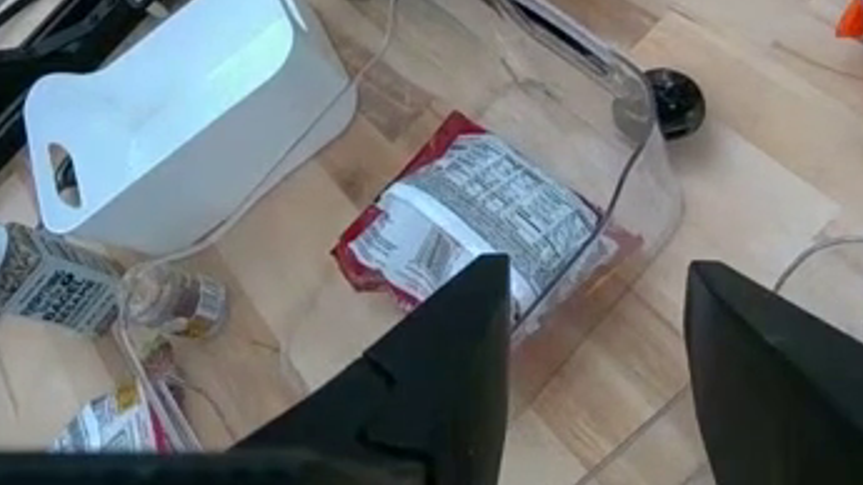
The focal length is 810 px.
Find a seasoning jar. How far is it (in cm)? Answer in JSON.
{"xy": [33, 276], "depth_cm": 48.5}
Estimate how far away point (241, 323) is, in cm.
50.3
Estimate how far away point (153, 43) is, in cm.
56.9
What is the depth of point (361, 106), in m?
0.538
